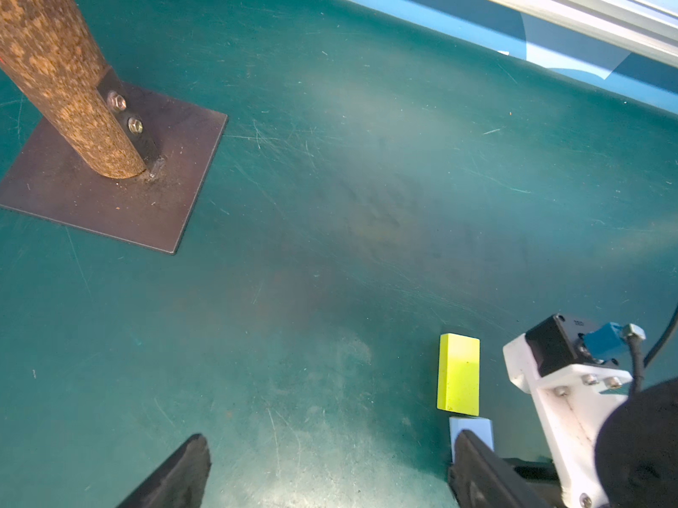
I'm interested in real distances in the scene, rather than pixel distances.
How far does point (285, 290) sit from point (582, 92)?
45.4 cm

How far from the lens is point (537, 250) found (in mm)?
304

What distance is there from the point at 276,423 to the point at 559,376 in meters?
0.18

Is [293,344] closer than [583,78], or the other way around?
[293,344]

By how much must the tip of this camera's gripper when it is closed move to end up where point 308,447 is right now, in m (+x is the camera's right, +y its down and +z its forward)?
(-0.021, 0.082, 0.116)

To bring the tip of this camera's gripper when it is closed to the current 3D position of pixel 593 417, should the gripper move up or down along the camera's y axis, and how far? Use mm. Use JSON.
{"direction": "down", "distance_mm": 23}

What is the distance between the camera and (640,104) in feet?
1.34

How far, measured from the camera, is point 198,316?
222mm

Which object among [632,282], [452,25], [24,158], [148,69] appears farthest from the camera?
[452,25]

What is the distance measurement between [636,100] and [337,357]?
0.52 meters

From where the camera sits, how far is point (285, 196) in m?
0.27

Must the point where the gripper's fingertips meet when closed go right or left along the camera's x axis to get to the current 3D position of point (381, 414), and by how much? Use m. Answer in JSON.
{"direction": "right", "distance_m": 0.037}

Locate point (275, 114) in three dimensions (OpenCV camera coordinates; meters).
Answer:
(-0.065, -0.132, 0.294)

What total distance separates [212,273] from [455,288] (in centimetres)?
22.0

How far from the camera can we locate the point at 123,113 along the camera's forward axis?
199 millimetres

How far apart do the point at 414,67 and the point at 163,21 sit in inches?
10.87

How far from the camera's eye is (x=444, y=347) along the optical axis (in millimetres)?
244

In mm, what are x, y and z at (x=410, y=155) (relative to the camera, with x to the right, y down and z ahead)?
(76, -96, 310)

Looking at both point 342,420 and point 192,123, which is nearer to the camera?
point 342,420

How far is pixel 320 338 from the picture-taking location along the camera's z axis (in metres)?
0.23

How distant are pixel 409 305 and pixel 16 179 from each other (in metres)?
0.34

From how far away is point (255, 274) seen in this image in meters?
0.24

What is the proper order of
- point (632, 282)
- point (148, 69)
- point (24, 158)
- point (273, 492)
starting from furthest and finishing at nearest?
point (632, 282), point (148, 69), point (24, 158), point (273, 492)

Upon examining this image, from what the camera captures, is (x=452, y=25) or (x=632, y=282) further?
(x=452, y=25)

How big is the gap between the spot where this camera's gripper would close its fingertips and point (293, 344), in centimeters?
14.2

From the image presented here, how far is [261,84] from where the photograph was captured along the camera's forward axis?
30.2cm

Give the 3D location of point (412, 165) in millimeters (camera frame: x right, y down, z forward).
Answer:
(77, -86, 307)
